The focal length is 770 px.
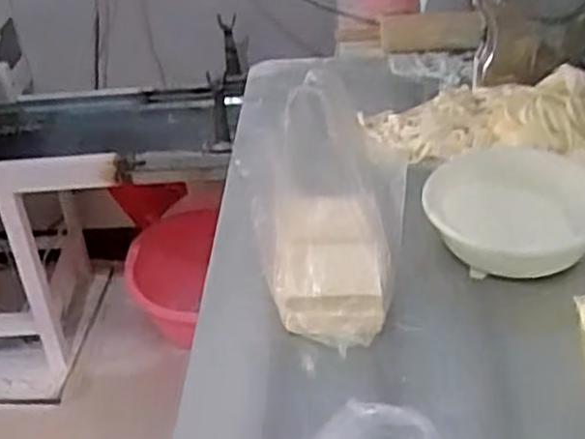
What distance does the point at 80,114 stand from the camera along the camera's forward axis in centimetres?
190.1

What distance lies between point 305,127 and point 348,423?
0.945 feet

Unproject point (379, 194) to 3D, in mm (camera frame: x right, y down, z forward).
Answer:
(96, -27, 855)

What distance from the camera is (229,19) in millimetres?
1676

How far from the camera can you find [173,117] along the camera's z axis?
6.306 ft

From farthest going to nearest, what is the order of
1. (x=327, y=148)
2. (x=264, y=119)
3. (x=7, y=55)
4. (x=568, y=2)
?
(x=7, y=55) → (x=264, y=119) → (x=568, y=2) → (x=327, y=148)

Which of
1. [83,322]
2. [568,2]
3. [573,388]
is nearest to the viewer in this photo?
[573,388]

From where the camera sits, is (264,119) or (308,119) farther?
(264,119)

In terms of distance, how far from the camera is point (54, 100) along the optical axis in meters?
1.830

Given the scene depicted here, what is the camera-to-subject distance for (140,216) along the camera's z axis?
2128 mm

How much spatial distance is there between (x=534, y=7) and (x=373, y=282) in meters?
0.527

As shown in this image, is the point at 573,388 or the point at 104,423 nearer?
the point at 573,388

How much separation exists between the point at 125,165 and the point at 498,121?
81.7 centimetres

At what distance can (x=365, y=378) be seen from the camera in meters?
0.712

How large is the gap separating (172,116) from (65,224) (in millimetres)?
492

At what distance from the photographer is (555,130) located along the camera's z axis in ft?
3.162

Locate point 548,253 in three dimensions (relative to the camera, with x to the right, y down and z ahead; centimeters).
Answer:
(26.5, 3.5, 80.4)

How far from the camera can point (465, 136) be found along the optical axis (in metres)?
1.055

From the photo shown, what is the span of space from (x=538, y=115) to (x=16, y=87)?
126.4 cm

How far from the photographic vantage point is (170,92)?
187.5 cm

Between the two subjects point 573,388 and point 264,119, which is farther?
point 264,119

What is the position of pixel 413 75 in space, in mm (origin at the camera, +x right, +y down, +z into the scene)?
(202, -240, 1295)

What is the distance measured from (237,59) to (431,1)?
693 millimetres
